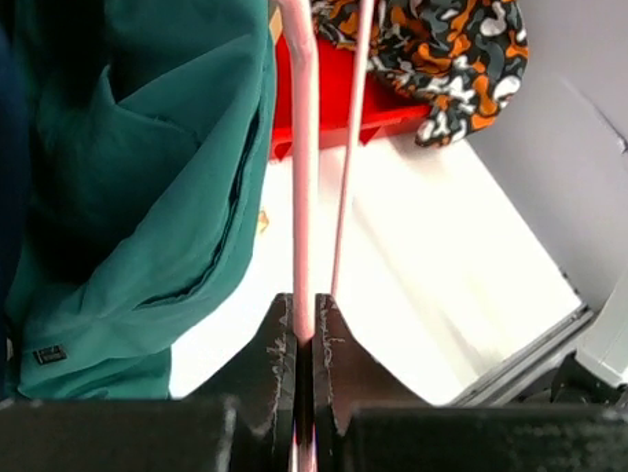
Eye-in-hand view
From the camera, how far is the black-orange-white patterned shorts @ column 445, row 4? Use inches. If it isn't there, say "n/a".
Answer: about 30.7 inches
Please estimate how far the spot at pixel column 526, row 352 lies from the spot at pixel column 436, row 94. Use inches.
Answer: about 15.2 inches
